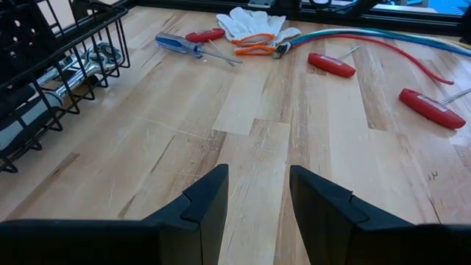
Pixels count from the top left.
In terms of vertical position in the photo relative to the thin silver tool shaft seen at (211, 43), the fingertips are further down.
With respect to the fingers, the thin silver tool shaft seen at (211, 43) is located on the left.
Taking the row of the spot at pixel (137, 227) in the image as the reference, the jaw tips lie above it.
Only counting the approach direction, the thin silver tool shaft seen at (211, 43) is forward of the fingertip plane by 0.39 m.
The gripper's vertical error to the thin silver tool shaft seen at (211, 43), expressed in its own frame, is 0.07 m up.
